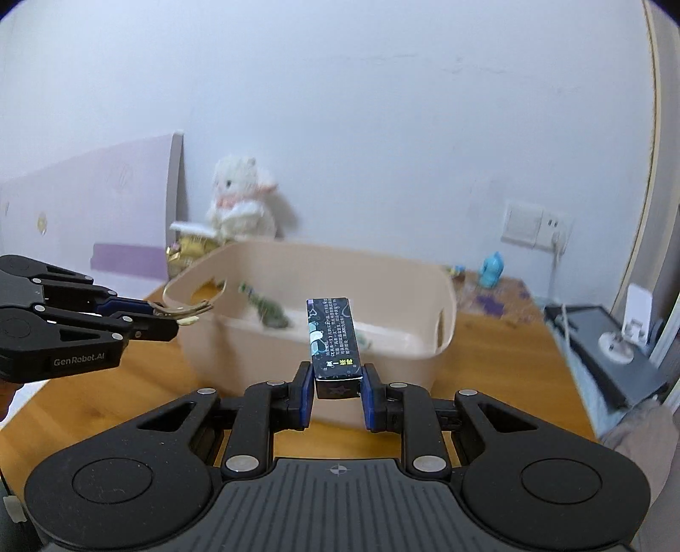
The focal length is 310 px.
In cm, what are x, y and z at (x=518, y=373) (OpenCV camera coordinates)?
(25.0, 10.3, 38.1)

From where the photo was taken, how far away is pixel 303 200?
0.688 m

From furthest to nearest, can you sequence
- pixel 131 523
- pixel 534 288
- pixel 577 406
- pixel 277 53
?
pixel 534 288 → pixel 277 53 → pixel 577 406 → pixel 131 523

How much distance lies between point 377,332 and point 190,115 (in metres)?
0.680

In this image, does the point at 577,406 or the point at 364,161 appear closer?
the point at 577,406

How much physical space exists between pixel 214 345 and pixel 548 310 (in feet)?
2.212

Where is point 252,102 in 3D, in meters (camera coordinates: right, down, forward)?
(-0.190, -0.440, 0.596)

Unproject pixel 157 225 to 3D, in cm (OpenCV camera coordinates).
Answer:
(-45.0, -18.6, 69.2)

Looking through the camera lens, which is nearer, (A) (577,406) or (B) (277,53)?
(A) (577,406)

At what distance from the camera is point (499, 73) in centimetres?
45.7

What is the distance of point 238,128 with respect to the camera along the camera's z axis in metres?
0.631

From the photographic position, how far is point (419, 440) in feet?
0.219

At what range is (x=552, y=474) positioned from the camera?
0.046 metres

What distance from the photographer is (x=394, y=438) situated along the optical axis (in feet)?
0.975

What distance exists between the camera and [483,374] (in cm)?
38.1

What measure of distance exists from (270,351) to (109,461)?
0.210 meters

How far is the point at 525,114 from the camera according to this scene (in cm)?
48.5

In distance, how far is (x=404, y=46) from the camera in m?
0.478

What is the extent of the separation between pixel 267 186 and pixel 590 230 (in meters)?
0.734

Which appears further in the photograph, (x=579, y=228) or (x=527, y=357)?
(x=579, y=228)

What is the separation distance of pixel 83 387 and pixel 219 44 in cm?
75.1

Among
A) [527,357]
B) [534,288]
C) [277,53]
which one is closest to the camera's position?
[527,357]

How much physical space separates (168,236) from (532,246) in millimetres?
866
